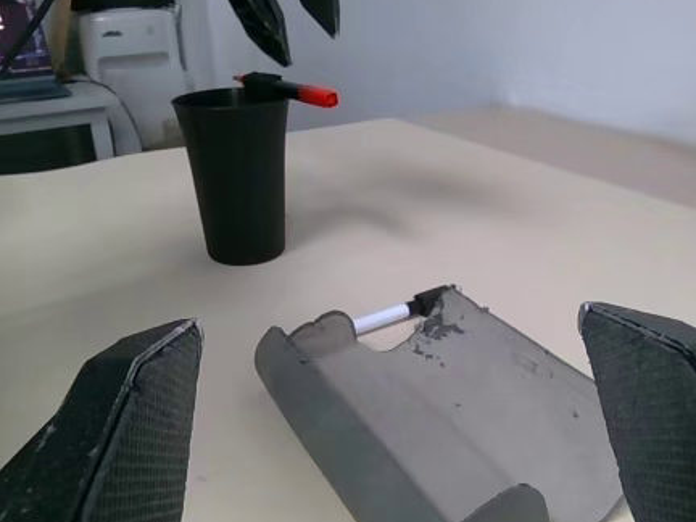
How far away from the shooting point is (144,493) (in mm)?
70

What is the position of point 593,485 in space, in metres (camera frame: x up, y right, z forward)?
(-0.089, 0.097, 0.248)

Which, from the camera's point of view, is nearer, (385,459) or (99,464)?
(99,464)

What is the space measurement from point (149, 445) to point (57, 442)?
0.01 metres

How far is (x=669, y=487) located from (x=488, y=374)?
0.790 feet

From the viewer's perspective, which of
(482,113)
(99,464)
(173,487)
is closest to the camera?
(99,464)

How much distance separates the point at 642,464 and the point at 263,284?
0.37 metres

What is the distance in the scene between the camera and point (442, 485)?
9.78 inches

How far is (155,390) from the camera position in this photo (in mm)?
76

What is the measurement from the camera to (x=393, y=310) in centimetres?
38.6

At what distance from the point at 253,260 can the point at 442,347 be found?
7.03 inches

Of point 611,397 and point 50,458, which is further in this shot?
point 611,397

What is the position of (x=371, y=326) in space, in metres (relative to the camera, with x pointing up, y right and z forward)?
(-0.039, 0.014, 0.377)

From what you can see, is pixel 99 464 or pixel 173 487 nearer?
pixel 99 464

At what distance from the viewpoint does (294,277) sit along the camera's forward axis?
0.45 metres

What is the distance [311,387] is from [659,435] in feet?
0.70

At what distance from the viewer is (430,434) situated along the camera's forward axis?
27.9cm

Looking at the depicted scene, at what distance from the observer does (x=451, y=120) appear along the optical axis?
890 mm

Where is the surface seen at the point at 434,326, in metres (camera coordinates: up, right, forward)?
(-0.036, 0.048, 0.355)

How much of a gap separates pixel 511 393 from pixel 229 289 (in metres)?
0.21

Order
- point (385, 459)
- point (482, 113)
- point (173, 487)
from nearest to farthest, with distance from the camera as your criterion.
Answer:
point (173, 487)
point (385, 459)
point (482, 113)

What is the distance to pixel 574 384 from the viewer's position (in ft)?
0.93

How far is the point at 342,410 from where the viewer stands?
0.26 m
